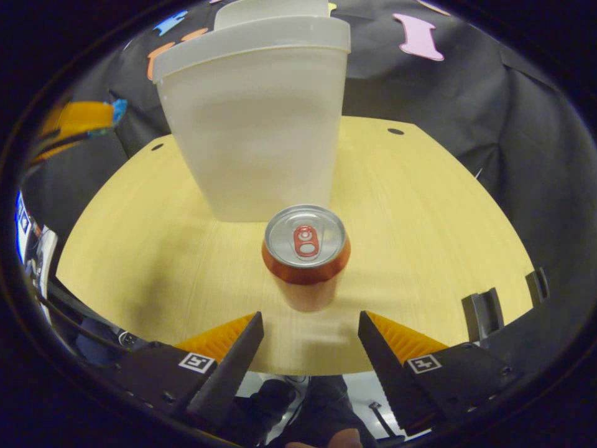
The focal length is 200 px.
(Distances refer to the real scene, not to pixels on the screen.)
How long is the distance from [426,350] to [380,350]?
27mm

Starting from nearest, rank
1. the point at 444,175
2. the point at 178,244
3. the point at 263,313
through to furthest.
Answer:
the point at 263,313
the point at 178,244
the point at 444,175

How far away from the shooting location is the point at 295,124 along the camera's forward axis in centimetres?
16.7

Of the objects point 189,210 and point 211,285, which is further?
point 189,210

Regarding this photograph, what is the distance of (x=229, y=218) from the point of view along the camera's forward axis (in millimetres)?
277

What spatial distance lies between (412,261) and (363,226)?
0.088m

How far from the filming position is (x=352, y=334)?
169 millimetres

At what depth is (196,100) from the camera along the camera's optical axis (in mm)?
132

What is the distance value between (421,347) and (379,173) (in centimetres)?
35.6

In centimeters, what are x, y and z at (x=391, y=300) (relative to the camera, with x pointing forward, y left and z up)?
(19.0, -10.4, -9.8)

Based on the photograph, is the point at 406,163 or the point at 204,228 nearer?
the point at 204,228

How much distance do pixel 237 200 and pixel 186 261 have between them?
12.2 centimetres

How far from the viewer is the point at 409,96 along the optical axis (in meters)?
0.492

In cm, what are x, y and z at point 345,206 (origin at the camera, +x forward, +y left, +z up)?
(29.6, -7.2, 3.0)

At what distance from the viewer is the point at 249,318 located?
0.133 meters

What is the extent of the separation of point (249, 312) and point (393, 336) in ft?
0.507

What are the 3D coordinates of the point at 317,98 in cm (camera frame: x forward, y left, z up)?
(14.4, -1.4, 12.9)

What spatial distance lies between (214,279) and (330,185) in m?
0.200

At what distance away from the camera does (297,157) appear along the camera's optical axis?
0.653 feet

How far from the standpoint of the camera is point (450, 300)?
0.173 meters

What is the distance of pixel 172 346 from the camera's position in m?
0.068

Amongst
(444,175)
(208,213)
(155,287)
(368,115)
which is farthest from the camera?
(368,115)

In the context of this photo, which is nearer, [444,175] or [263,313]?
[263,313]
